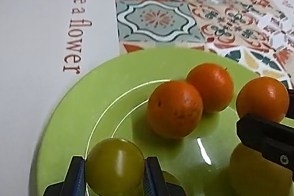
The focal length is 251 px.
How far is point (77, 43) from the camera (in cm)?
25.9
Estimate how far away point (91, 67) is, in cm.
23.7
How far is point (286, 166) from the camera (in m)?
0.092
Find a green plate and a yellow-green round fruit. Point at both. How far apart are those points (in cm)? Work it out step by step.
Green plate: at (68, 117), depth: about 17.7 cm
Yellow-green round fruit: at (114, 168), depth: about 10.4 cm
Difference across the image: about 3.7 cm
Depth difference = 17.7 - 10.4 = 7.3 cm
Distance = sqrt(difference across the image^2 + depth difference^2) = sqrt(3.7^2 + 7.3^2) = 8.2 cm
